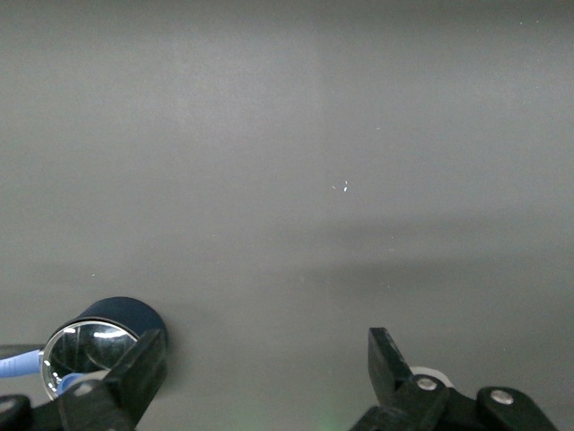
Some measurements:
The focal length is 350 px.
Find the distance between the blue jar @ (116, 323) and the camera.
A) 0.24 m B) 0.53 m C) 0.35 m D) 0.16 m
B
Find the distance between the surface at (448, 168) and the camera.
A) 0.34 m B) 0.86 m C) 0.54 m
C
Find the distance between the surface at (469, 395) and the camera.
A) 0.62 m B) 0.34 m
A
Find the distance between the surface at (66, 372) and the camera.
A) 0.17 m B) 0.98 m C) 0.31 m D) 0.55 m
D
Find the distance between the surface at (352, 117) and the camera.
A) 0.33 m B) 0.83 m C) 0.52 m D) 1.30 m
C
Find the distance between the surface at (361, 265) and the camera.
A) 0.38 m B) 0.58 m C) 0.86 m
B
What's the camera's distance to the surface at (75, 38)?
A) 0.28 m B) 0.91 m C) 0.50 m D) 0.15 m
C
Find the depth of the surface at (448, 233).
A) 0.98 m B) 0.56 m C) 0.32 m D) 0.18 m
B
